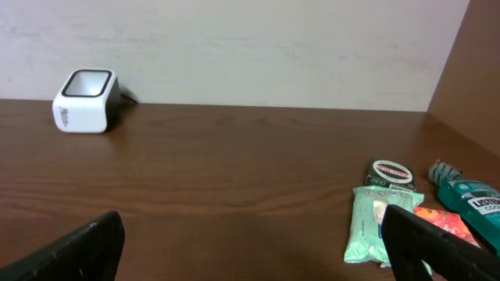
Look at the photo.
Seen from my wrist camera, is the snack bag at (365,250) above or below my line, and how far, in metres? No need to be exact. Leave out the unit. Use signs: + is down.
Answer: 0.15
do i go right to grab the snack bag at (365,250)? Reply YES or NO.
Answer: YES
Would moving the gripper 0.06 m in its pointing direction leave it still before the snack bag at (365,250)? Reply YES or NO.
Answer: YES
